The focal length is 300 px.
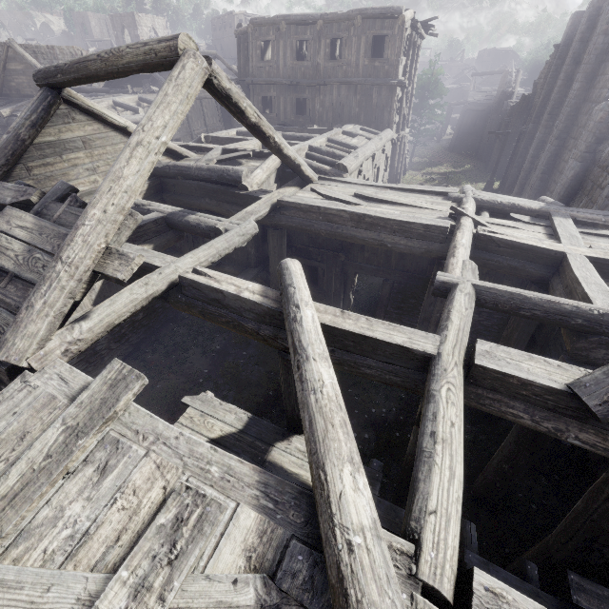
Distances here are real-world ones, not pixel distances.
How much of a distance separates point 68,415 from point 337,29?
21.4 meters

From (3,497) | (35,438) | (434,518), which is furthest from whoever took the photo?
(35,438)

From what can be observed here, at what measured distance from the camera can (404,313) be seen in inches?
461

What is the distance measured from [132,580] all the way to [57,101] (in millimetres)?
9503

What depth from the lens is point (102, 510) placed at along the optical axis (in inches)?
98.9

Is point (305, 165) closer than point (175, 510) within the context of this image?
No

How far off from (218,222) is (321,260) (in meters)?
5.50

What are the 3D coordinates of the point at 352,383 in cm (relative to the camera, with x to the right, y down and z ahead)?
(161, 266, 1020)

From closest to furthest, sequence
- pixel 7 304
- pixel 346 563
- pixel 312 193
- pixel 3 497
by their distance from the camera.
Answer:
pixel 346 563, pixel 3 497, pixel 7 304, pixel 312 193

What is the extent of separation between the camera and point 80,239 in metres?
3.95

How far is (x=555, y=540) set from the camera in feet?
15.9

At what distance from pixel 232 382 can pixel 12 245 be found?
22.7ft

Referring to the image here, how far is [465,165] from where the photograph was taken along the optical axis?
34.2 metres

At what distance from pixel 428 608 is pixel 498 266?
21.2 ft

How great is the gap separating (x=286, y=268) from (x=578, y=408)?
4002 millimetres

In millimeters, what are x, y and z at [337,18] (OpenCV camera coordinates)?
(1752, -15260, 16250)

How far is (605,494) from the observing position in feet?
12.8

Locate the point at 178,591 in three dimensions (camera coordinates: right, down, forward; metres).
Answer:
(-0.86, 1.97, 2.09)

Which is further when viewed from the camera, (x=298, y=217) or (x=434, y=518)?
(x=298, y=217)

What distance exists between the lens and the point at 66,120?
743 centimetres

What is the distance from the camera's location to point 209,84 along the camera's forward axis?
5207 millimetres

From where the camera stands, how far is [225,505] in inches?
93.5

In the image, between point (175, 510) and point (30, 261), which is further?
point (30, 261)
